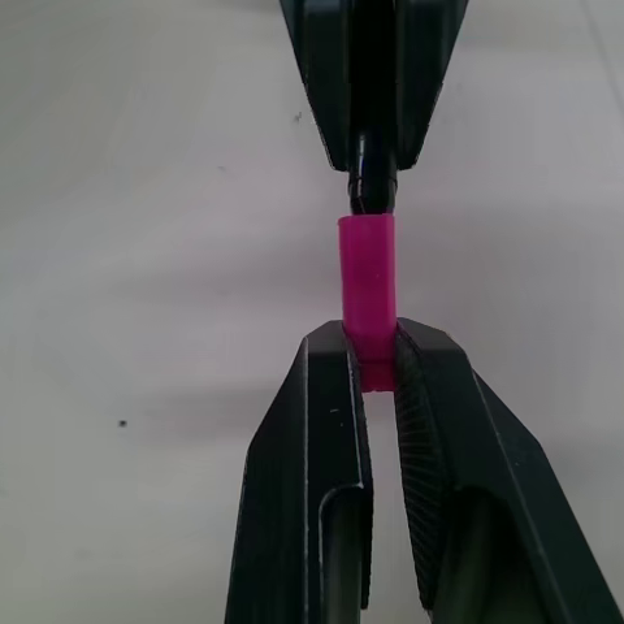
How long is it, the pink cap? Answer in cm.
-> 3.1 cm.
